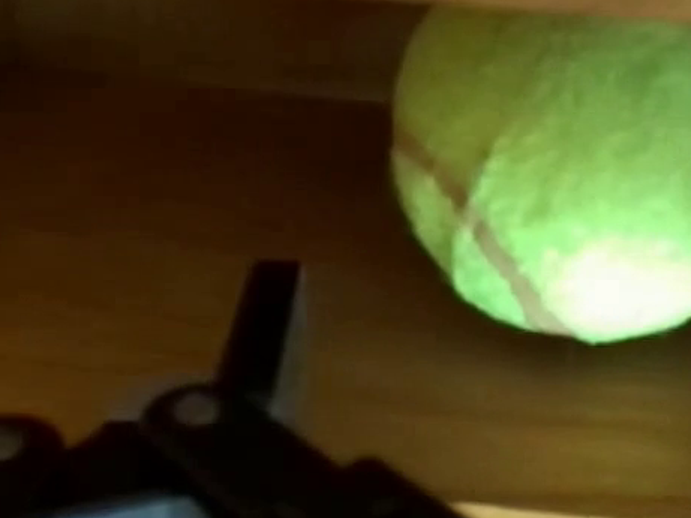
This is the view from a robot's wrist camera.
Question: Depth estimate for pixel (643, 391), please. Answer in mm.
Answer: Maybe 183 mm.

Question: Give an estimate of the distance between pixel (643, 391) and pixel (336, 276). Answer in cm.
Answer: Approximately 6.1 cm.

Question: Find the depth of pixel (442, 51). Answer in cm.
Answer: Close to 16.6 cm.

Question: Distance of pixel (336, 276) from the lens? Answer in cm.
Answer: Roughly 21.1 cm from the viewpoint.

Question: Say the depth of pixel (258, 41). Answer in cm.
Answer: Estimated at 27.1 cm.

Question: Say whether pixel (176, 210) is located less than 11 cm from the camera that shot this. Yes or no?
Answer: No.

